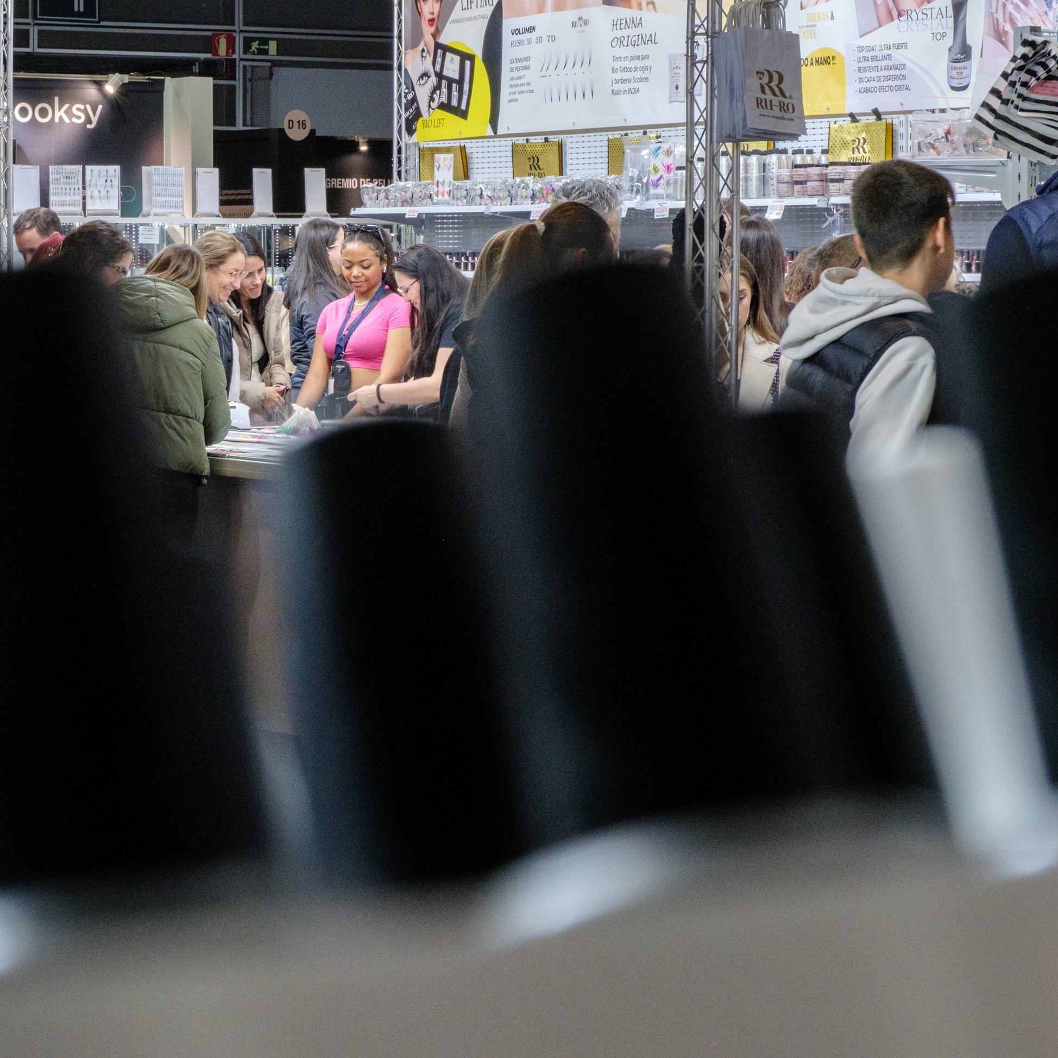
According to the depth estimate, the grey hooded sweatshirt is 4.95m from the camera.
